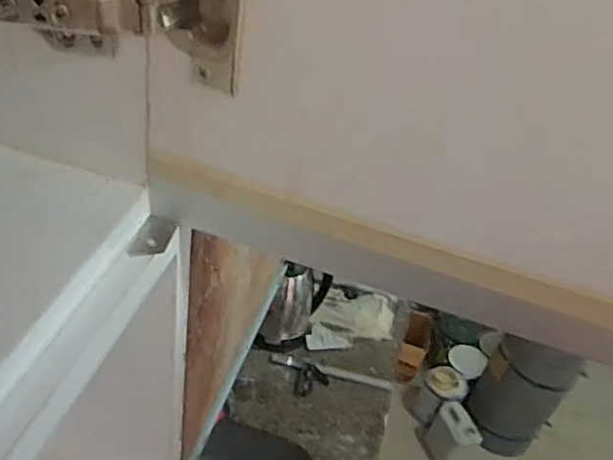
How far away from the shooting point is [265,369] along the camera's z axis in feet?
5.112

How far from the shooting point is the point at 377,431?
150.1 centimetres

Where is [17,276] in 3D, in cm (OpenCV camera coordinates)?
(-13.8, 2.2, 29.5)

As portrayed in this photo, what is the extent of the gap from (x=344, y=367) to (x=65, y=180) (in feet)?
4.414

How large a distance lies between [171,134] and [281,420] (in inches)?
46.43

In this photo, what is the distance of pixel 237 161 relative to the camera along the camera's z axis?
1.090ft

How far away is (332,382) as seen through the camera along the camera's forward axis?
1.572 metres

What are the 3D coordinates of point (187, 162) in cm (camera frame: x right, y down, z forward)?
(-6.3, -3.4, 34.2)

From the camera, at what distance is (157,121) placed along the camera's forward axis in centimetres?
33.1

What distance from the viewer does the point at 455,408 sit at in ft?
8.499

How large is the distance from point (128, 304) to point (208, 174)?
8.0cm

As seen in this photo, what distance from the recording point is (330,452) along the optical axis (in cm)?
137.8

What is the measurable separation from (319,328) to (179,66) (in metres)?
1.433

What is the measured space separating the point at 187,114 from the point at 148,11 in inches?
2.13

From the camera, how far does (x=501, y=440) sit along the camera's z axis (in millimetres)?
2642

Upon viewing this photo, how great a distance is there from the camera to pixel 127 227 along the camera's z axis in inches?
13.31

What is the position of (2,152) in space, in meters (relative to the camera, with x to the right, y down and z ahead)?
(-0.172, -0.043, 0.359)
